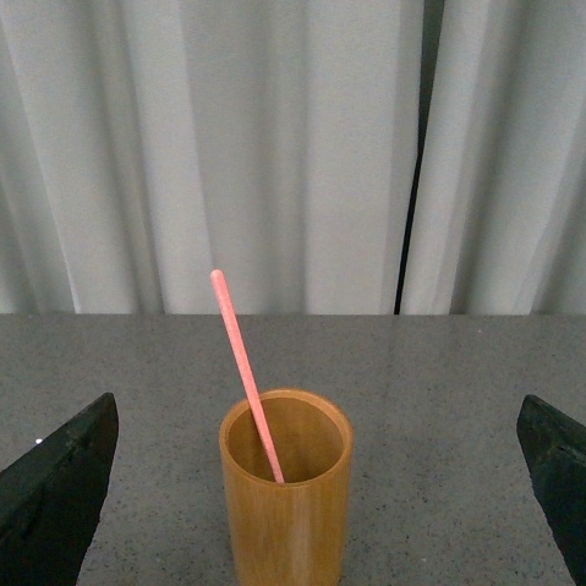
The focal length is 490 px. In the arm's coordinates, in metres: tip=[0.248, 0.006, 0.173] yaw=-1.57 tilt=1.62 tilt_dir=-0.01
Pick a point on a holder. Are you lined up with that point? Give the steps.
Holder: at (286, 526)
Spot straight below the gripper: below the image
Offset right in the image ≈ -0.002 m
Offset up in the image ≈ 0.109 m
Image right, in the arm's axes = (cos(yaw), sin(yaw)) = (cos(-1.57), sin(-1.57)) = (0.001, -1.000)
Image up, in the arm's axes = (-sin(yaw), cos(yaw)) = (1.000, 0.001)
Move = offset right × image right + offset up × image up = -0.002 × (0.001, -1.000) + 0.109 × (1.000, 0.001) = (0.109, 0.002) m
New position = tip + move = (0.248, 0.006) + (0.109, 0.002) = (0.357, 0.008) m
Length of the move = √(0.109² + 0.002²) = 0.109 m
Lined up (within 0.02 m)? 0.109 ≥ 0.02, so no
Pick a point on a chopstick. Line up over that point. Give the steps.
Chopstick: at (246, 379)
Spot straight below the gripper: below the image
Offset right in the image ≈ -0.025 m
Offset up in the image ≈ 0.178 m
Image right, in the arm's axes = (cos(yaw), sin(yaw)) = (cos(-1.57), sin(-1.57)) = (0.001, -1.000)
Image up, in the arm's axes = (-sin(yaw), cos(yaw)) = (1.000, 0.001)
Move = offset right × image right + offset up × image up = -0.025 × (0.001, -1.000) + 0.178 × (1.000, 0.001) = (0.178, 0.025) m
New position = tip + move = (0.248, 0.006) + (0.178, 0.025) = (0.426, 0.031) m
Length of the move = √(0.178² + 0.025²) = 0.180 m
Already lined up (within 0.02 m)? 0.180 ≥ 0.02, so no
